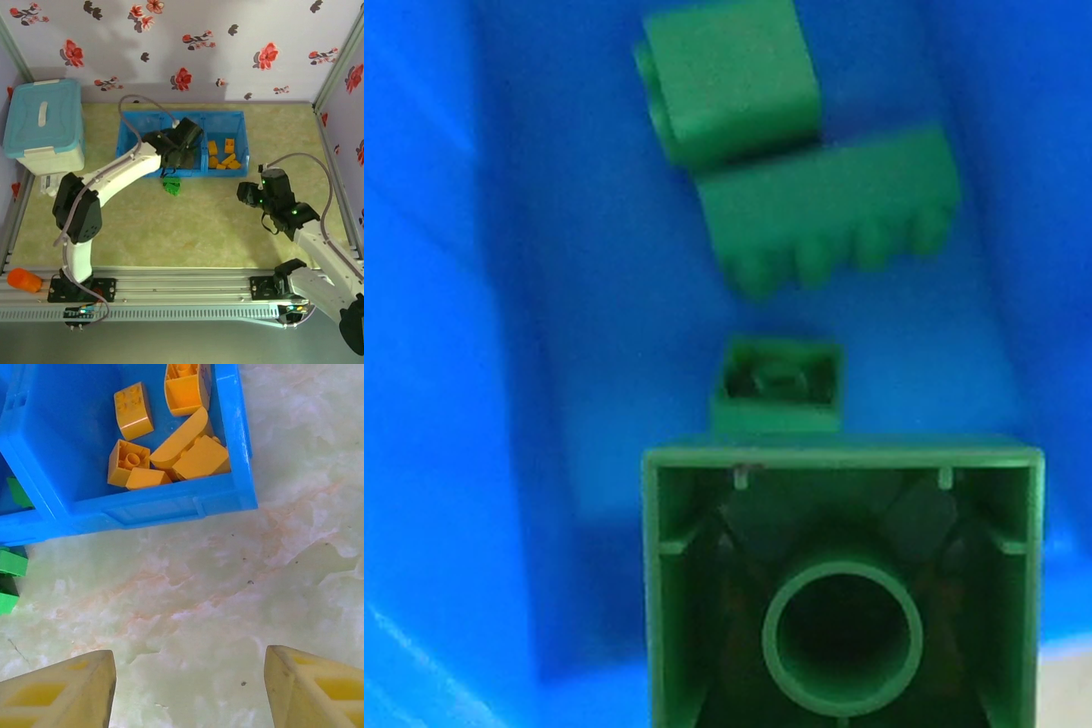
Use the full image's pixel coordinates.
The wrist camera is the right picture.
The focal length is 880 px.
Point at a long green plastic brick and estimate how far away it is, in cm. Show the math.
Pixel: (842, 693)
Endpoints: (655, 720), (1032, 720)
Apparent span = 1032 - 655 = 377 px
Physical span ≈ 3.0 cm
Depth = focal length * physical span / apparent span = 880 * 3.0 / 377 = 7.0 cm
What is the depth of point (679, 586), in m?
0.073
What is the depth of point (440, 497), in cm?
16.0
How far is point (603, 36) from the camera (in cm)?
25.4
